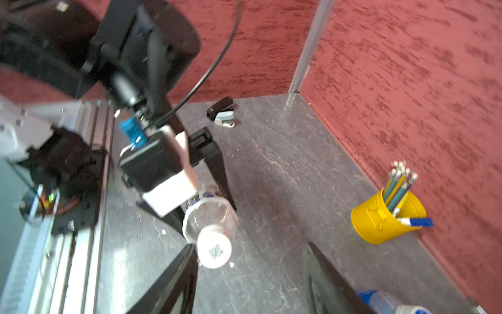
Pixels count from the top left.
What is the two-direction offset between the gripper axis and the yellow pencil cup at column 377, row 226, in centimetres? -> Shift 28.6 centimetres right and 22.2 centimetres down.
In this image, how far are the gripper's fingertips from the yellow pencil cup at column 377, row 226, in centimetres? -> 42.5 centimetres.
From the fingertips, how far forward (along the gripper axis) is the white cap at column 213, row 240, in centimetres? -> 4.0 centimetres or so.
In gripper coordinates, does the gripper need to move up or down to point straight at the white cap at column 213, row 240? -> Move down.
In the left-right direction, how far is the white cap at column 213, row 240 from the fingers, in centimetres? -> About 3.0 centimetres left.
